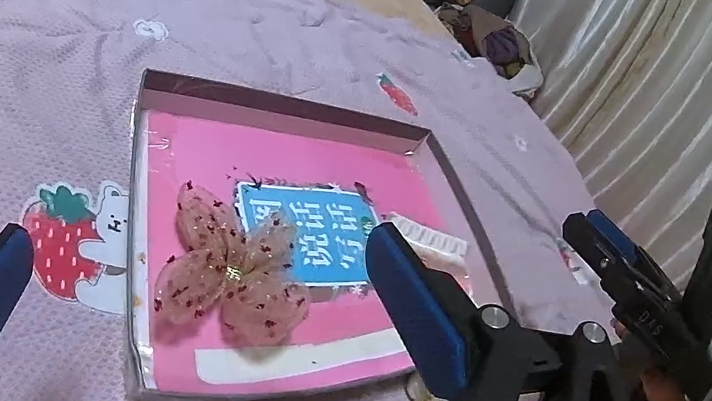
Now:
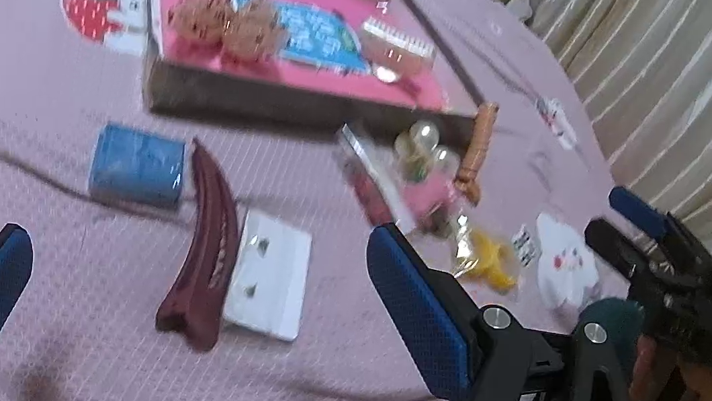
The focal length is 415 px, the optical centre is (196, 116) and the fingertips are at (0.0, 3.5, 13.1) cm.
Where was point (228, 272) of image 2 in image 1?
out of view
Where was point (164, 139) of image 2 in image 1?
out of view
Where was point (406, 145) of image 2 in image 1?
[420, 389]
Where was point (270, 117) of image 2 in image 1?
[272, 398]
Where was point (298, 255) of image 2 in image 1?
out of view
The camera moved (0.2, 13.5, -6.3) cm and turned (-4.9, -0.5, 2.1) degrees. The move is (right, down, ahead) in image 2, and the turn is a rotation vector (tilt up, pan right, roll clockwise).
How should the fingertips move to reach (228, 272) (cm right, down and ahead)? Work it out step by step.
In image 1: out of view, so can't triangulate
Depth ≈ 18.5 cm
Right of the camera ≈ 1.5 cm
Down from the camera ≈ 7.3 cm
From the fingertips = (right, down, depth) − fingertips = (1.5, 7.3, 18.5) − (0.0, 3.5, 13.1) = (1.5, 3.8, 5.4) cm
Between the fingers? no
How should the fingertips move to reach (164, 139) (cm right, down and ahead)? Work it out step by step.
In image 1: out of view, so can't triangulate
Depth ≈ 20.5 cm
Right of the camera = (x − centre x) × depth / focal length = (164 − 196) × 20.5 / 415 = -1.6 cm
Down from the camera = (y − centre y) × depth / focal length = (139 − 116) × 20.5 / 415 = 1.1 cm
From the fingertips = (right, down, depth) − fingertips = (-1.6, 1.1, 20.5) − (0.0, 3.5, 13.1) = (-1.6, -2.4, 7.4) cm
Between the fingers? no
